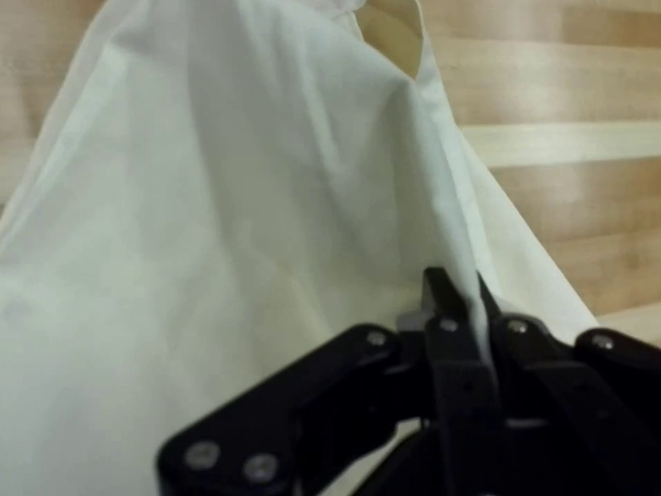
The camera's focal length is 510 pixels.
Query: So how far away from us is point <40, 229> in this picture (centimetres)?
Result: 21.0 cm
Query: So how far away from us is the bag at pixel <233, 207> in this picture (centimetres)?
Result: 22.6 cm
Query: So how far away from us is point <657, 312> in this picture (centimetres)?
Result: 34.7 cm
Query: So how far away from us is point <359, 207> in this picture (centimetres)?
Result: 20.2 cm
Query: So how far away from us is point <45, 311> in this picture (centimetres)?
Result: 21.1 cm
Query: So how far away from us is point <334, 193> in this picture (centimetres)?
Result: 20.5 cm
